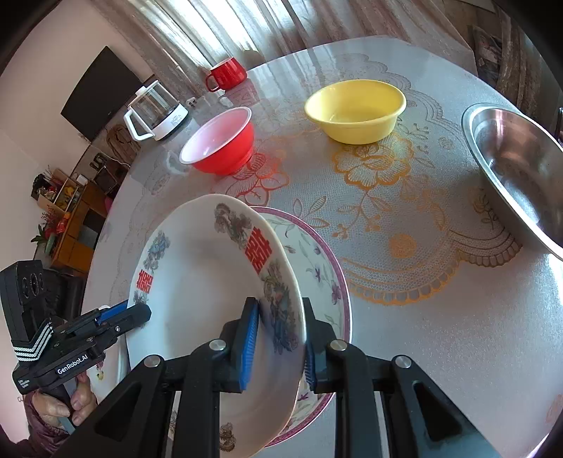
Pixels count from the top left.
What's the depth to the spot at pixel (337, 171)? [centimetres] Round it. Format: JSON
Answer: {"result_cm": 20}
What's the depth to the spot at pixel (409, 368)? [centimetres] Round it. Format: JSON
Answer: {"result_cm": 6}
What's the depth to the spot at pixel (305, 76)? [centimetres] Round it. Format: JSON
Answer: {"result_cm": 35}
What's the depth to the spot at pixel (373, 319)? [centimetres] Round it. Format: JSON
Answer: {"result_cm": 13}
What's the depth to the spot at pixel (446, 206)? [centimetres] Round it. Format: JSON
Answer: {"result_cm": 14}
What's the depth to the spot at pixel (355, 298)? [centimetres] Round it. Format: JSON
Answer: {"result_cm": 15}
